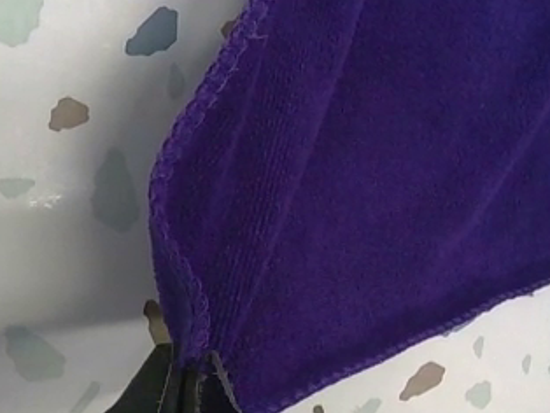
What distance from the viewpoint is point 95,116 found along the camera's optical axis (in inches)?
6.52

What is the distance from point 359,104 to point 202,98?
5.3 centimetres

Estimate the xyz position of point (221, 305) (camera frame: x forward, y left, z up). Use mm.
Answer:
(181, 14, -26)

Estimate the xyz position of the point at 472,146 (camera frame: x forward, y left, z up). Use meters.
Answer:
(0.222, -0.062, 0.019)

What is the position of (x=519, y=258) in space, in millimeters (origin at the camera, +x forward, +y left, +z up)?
(247, -86, -19)

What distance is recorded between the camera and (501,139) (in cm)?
22.7

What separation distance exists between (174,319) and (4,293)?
0.043m

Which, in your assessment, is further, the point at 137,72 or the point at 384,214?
the point at 384,214

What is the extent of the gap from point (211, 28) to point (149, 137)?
3.2 cm

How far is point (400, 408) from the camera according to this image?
243 mm

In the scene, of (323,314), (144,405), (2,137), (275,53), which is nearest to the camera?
(144,405)

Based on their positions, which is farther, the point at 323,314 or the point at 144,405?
the point at 323,314

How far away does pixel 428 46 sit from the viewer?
0.686ft

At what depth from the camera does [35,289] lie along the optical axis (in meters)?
0.166

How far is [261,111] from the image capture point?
7.16 inches

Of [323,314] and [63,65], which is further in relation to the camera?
[323,314]

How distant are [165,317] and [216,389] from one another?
0.055 meters

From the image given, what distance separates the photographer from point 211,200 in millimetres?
178

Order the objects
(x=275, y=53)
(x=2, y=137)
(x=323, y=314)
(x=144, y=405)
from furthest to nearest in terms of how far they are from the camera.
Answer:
(x=323, y=314), (x=275, y=53), (x=2, y=137), (x=144, y=405)

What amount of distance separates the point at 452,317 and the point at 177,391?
0.464ft

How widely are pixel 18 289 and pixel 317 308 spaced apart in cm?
8.5

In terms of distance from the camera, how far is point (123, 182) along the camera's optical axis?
0.566ft

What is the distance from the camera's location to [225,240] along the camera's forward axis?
0.181m
